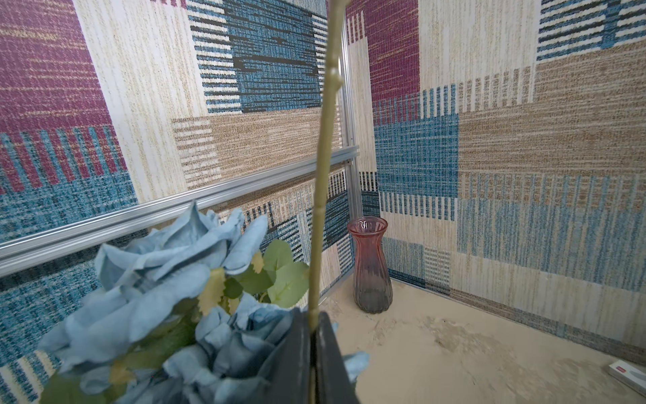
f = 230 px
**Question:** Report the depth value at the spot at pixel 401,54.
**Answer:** 56.2 centimeters

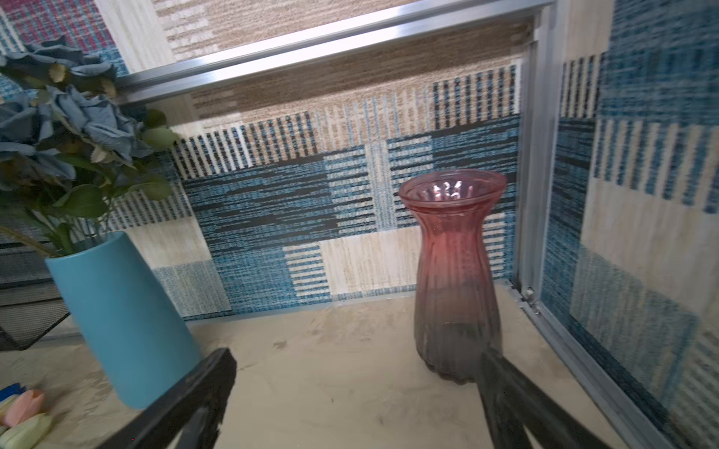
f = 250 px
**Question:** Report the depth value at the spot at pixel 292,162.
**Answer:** 41.6 centimeters

